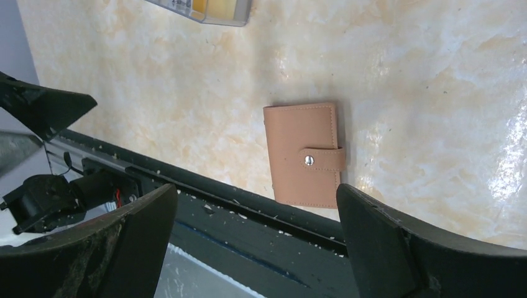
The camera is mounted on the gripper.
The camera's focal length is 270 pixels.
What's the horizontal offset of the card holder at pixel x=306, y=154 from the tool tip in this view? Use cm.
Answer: The lateral offset of the card holder at pixel x=306, y=154 from the gripper fingertips is 4.6 cm to the right.
